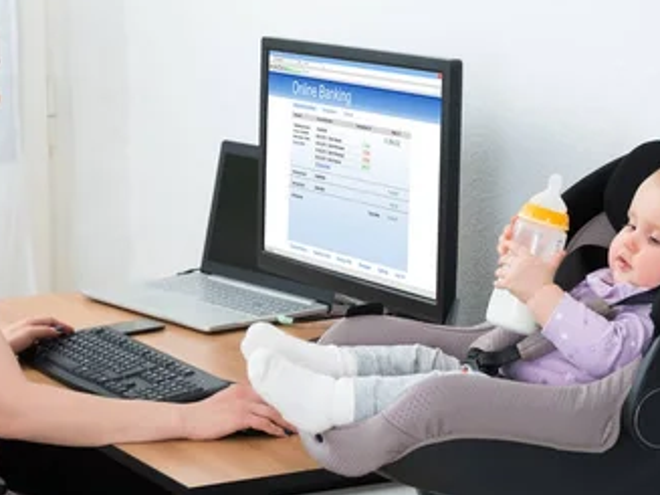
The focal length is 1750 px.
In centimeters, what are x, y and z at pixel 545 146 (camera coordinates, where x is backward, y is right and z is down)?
(-228, 28, -13)

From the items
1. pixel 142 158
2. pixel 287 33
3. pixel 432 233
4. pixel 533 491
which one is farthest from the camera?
pixel 142 158

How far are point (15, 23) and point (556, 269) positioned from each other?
199 cm

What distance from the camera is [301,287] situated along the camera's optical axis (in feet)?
8.72

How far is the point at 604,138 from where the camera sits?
7.10 ft

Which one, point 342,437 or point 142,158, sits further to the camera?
point 142,158

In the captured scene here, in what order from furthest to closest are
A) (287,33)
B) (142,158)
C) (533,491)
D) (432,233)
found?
(142,158) > (287,33) > (432,233) > (533,491)

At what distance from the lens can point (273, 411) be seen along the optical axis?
6.65 ft

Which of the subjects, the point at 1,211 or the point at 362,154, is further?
the point at 1,211

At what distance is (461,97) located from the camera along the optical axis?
2.21 metres

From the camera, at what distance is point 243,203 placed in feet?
9.05

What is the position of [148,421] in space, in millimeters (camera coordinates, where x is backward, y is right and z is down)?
(-2008, -208, 199)

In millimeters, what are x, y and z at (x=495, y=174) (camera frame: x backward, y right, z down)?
(-2388, 225, -99)

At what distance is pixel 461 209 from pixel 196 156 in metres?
0.87

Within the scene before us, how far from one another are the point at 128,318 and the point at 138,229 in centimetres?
90

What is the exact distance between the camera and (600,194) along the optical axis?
195 centimetres

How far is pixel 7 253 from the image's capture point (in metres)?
3.68

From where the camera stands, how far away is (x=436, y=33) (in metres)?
2.50

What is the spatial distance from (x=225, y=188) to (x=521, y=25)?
0.67 m

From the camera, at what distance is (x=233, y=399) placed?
2.04 meters

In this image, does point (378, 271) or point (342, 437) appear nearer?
point (342, 437)

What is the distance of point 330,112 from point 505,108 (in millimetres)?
244

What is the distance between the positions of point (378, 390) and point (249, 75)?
1413 millimetres
